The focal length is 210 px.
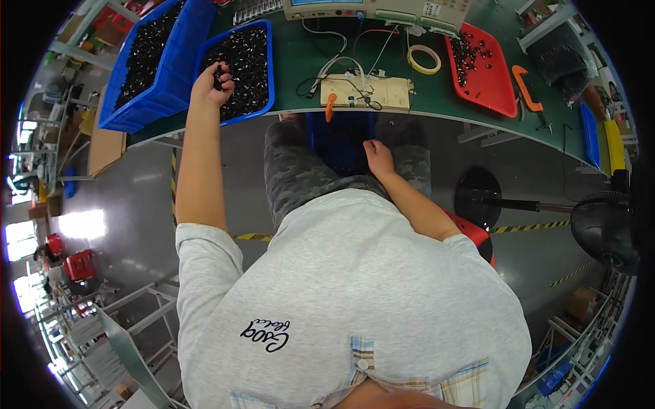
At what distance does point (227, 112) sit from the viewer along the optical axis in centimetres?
42.5

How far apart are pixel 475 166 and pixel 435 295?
4.273 feet

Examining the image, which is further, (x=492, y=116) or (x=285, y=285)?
(x=492, y=116)

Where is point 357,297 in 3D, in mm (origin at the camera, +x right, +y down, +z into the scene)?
(38, 111, 239)

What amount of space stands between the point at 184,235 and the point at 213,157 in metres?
0.14

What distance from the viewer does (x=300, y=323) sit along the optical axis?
8.27 inches

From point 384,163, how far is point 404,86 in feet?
0.72

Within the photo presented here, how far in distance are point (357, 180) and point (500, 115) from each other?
0.52 metres

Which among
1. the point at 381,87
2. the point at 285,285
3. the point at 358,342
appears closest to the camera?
the point at 358,342

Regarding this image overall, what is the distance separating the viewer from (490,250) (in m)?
0.64

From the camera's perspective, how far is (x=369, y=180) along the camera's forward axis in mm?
589

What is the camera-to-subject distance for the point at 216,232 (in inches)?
12.23

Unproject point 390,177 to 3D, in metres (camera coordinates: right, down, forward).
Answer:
(0.165, -0.074, 0.515)

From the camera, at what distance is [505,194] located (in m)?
1.07

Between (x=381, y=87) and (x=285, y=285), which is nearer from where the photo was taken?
(x=285, y=285)

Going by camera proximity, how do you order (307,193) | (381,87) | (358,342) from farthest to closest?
(307,193), (381,87), (358,342)

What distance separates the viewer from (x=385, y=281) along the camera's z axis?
0.26m

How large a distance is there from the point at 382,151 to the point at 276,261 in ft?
1.42

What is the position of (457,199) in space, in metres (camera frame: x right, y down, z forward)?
(0.876, -0.047, 1.207)

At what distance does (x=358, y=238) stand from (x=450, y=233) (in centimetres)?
20.1

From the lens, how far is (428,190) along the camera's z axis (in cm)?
60.1

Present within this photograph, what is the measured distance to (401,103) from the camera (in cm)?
40.5
